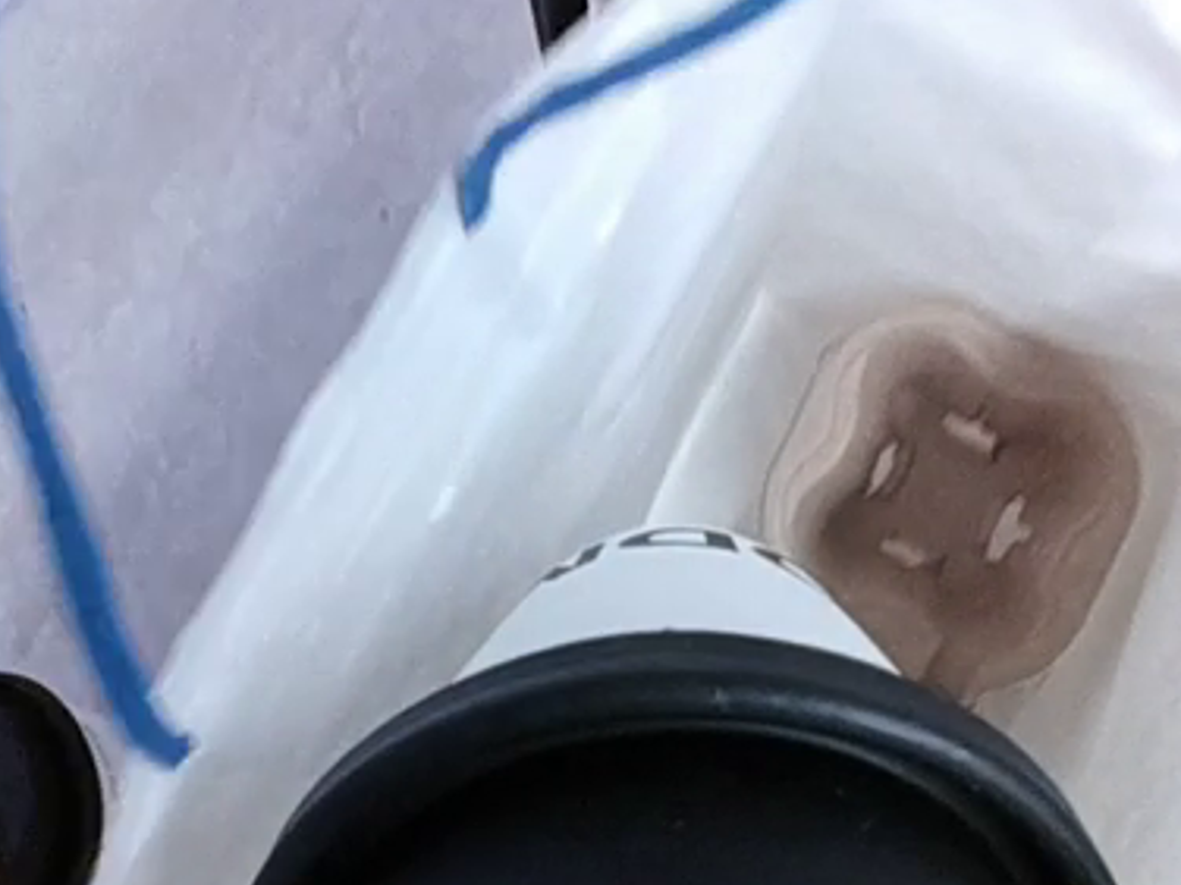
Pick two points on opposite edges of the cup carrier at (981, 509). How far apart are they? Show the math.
Actual span ≈ 10.9 cm
Endpoints: (797, 424), (1113, 570)
Span in the image = √((1113 - 797)² + (570 - 424)²) = 348 px
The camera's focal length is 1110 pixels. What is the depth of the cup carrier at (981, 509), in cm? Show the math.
Depth = focal length × actual span / span in the image = 1110 × 10.9 / 348 = 34.8 cm
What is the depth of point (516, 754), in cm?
7.8
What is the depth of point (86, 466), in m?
0.435
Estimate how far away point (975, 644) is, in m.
0.348
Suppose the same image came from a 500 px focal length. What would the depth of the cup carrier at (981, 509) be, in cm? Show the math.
Depth = focal length × actual span / span in the image = 500 × 10.9 / 348 = 15.7 cm
